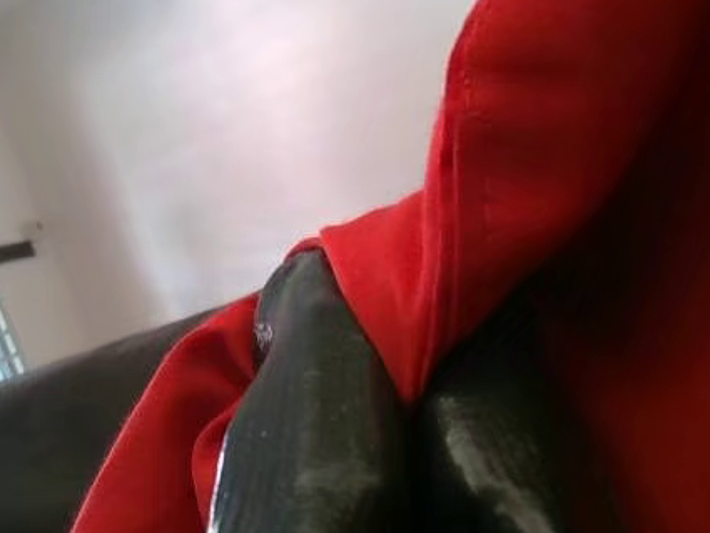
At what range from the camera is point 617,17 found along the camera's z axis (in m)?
0.061

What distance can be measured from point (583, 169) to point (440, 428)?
27 millimetres

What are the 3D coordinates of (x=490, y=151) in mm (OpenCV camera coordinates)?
(12, -10, 61)

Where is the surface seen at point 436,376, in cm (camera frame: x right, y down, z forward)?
(0.7, 1.0, 6.1)

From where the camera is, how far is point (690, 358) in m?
0.076

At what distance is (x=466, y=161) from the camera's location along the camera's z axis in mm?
61

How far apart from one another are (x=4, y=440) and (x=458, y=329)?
36.69 inches

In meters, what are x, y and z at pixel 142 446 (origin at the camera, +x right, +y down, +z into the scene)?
(-0.031, 0.026, 0.099)

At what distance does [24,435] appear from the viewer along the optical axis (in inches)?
33.10

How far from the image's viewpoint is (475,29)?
0.063 meters

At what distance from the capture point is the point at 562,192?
0.063 meters

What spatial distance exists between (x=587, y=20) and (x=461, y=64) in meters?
0.012

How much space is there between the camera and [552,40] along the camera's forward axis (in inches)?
2.39

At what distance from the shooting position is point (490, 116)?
6.1cm

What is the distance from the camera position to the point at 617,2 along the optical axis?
0.061 meters
